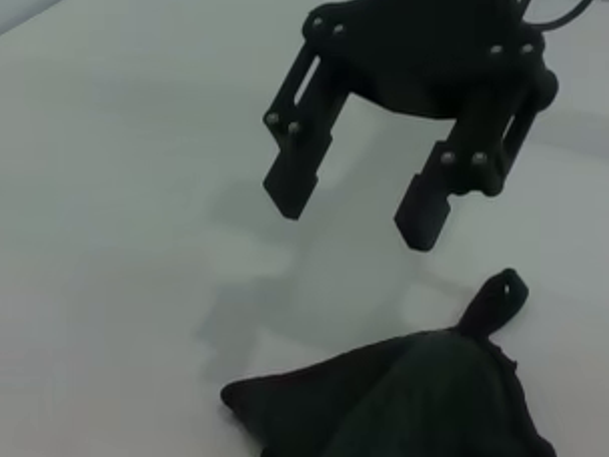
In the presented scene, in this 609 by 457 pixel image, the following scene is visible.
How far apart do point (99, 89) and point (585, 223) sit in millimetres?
293

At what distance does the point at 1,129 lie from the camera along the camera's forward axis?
659 mm

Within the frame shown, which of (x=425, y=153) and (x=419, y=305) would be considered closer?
(x=419, y=305)

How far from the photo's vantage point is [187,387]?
0.46 metres

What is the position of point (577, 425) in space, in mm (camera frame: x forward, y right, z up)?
(452, 96, -70)

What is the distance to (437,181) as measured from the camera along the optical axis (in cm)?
38.4

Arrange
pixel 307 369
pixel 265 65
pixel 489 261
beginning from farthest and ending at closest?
1. pixel 265 65
2. pixel 489 261
3. pixel 307 369

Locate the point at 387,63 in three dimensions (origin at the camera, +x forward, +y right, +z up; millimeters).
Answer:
(403, 27, 55)

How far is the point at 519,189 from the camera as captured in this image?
2.044 ft

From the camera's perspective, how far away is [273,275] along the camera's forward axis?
1.748 ft

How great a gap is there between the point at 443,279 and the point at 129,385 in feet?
0.51

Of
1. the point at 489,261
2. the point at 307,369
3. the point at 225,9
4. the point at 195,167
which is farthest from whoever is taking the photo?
the point at 225,9

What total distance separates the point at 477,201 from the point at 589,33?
287mm

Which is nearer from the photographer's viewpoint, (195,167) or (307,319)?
(307,319)

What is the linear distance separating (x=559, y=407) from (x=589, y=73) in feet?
1.20

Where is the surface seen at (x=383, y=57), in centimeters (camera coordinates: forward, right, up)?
(40.4, 2.6, 5.7)

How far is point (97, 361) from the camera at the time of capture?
468 mm

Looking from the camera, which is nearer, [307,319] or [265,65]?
[307,319]

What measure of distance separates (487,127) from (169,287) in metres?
0.19

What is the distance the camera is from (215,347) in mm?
481

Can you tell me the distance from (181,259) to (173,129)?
0.15m

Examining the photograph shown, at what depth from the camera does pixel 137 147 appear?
0.65 metres

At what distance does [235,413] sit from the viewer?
17.47 inches
